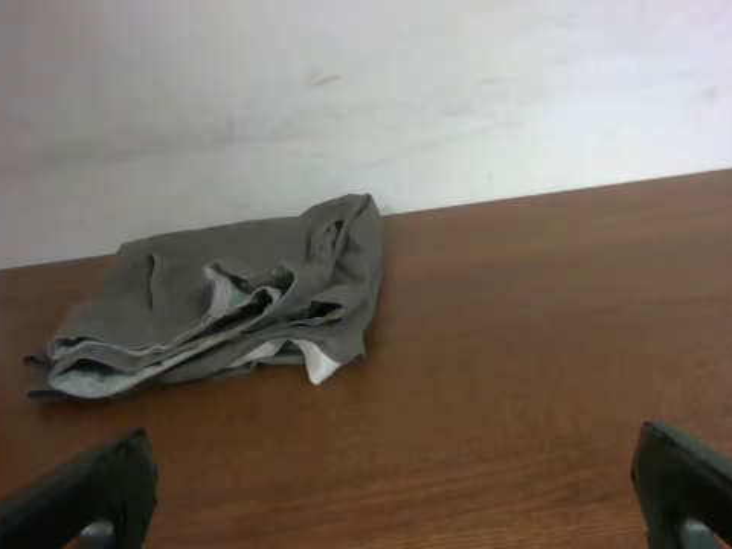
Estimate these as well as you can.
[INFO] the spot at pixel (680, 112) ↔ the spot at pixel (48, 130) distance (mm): 735
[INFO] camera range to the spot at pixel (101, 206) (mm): 621
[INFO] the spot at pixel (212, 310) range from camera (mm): 409
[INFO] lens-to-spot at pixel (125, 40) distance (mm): 532
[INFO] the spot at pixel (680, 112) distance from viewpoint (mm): 564
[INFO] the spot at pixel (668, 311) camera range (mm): 384
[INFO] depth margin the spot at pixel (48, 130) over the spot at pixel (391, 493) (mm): 292
